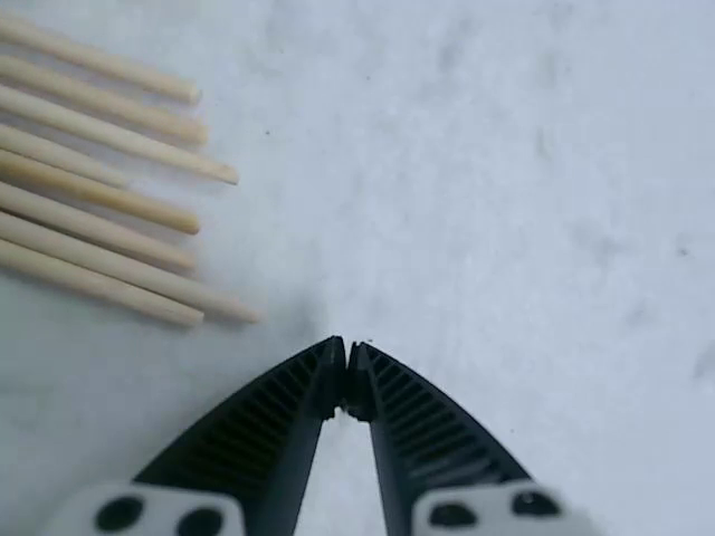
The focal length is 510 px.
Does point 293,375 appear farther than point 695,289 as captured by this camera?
No

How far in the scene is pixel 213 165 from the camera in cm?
13.6

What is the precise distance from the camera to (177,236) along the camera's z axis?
0.132 m

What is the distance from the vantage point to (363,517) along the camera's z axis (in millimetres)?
145

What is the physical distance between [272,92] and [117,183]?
48 millimetres

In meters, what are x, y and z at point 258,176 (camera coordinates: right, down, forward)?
(-0.025, -0.023, 0.139)

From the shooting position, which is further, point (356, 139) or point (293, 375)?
point (356, 139)

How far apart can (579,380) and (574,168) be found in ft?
0.233

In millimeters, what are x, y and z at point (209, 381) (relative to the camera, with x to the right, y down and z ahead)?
(-37, 32, 134)

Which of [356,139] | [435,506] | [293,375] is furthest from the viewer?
[356,139]

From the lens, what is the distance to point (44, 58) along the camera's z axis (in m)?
0.125

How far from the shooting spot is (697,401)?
185 millimetres

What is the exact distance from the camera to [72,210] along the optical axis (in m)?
0.124

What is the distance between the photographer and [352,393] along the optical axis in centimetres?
11.9

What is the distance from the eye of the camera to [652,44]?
0.606ft

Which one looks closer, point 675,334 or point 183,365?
point 183,365

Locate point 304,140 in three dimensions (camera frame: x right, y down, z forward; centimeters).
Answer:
(-1.3, -3.4, 14.3)

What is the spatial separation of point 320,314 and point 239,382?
2.8 centimetres

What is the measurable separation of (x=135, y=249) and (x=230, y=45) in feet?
0.198

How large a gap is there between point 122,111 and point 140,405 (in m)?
0.075

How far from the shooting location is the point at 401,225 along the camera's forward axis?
0.501 ft

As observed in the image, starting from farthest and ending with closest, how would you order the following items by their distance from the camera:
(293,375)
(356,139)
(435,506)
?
1. (356,139)
2. (293,375)
3. (435,506)

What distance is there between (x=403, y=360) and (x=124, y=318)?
78 mm
